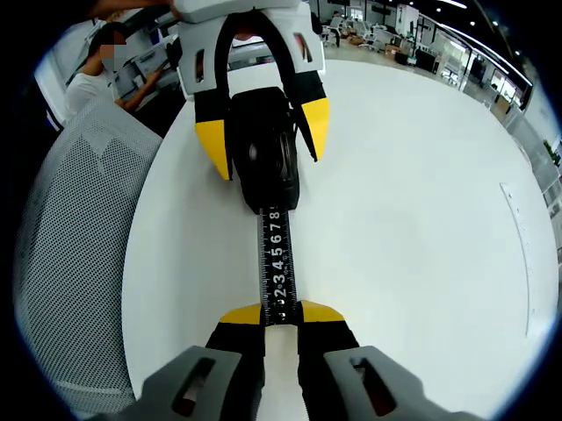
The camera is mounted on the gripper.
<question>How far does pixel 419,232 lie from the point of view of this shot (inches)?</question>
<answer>Approximately 5.4 in.</answer>
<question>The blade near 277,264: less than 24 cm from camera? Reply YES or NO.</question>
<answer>YES</answer>
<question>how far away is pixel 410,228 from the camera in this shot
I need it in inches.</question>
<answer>Its depth is about 5.5 in.</answer>
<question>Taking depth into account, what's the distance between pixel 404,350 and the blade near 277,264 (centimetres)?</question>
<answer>About 12.8 cm.</answer>
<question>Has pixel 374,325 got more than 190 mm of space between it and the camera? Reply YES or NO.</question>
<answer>NO</answer>
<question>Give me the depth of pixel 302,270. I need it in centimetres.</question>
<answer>The depth is 13.5 cm.</answer>
